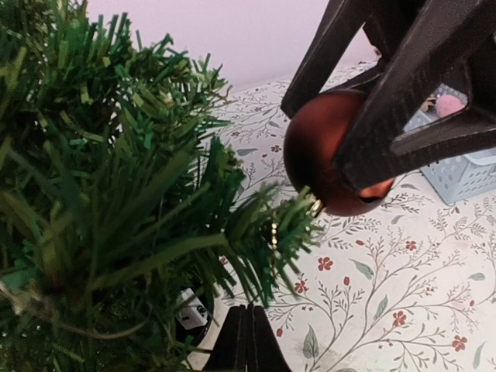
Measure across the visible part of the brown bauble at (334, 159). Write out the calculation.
Actual size ≈ 4.3 cm
Endpoints: (314, 99), (353, 215)
Size in pixels = √((353 − 314)² + (215 − 99)²) = 122 px
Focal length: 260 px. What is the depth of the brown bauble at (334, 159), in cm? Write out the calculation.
Distance = focal length × actual size / size in pixels = 260 × 4.3 / 122 = 9.2 cm
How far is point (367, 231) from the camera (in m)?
0.27
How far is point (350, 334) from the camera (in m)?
0.20
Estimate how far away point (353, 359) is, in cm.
18.0
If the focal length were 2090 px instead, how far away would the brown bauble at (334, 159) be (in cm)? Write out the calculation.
Distance = focal length × actual size / size in pixels = 2090 × 4.3 / 122 = 73.7 cm
